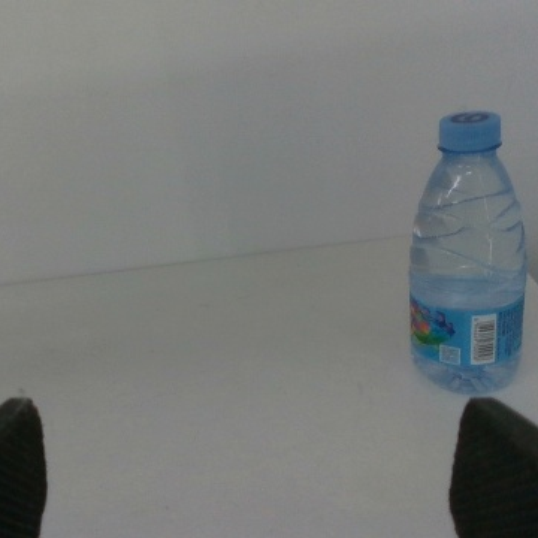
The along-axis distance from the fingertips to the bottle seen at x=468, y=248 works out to 10.1 inches.
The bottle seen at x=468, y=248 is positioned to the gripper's right.
